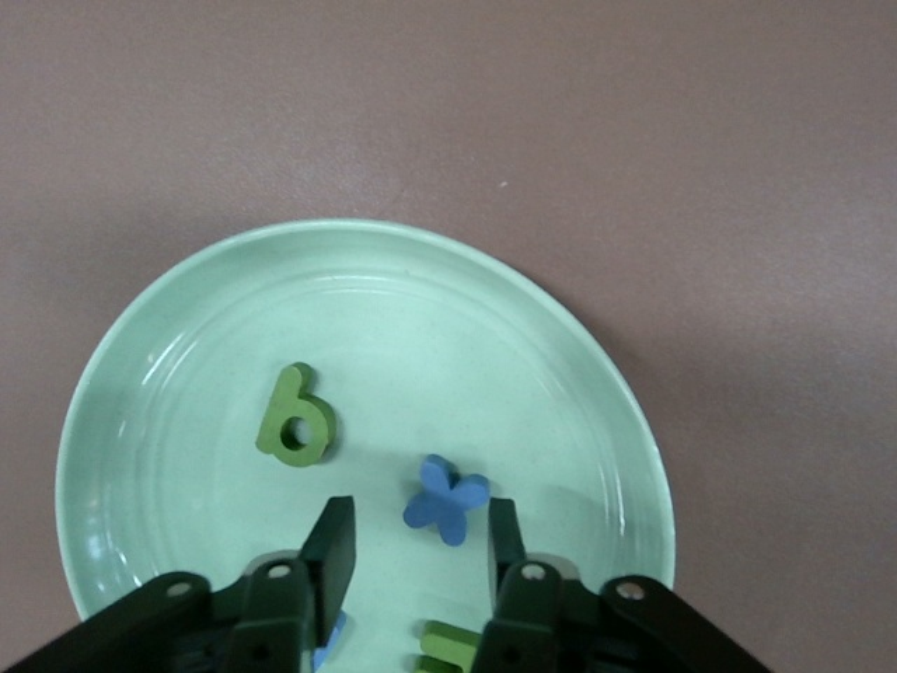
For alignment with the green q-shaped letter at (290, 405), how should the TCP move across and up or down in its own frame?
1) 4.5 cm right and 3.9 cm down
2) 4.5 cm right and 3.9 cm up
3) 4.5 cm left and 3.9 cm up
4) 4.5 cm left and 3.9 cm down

3)

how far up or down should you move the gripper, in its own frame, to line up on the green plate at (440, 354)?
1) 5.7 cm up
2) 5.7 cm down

1)

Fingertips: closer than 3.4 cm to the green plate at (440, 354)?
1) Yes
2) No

2)

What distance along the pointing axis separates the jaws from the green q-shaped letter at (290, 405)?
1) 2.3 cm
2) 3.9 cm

1)

